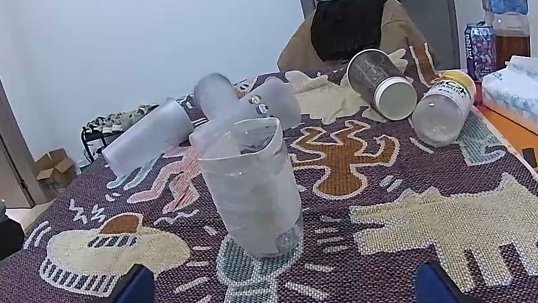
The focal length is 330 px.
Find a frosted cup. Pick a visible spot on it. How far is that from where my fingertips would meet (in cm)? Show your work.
Where the fingertips would meet: pixel (286, 260), depth ≈ 12.9 cm
Frosted cup: pixel (246, 168), depth ≈ 22.8 cm
Ahead = object depth - fingertip depth = 22.8 - 12.9 = 9.9 cm
Right of the fingertips ≈ -2.7 cm
Down from the fingertips ≈ -3.7 cm
Total distance = √(ahead² + right² + down²) = √(9.9² + (-2.7)² + (-3.7)²) = 10.9 cm
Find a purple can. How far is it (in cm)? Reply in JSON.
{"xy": [479, 37], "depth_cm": 49.4}
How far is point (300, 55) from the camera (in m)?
1.192
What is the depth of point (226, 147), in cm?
26.0
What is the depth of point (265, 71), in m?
1.930
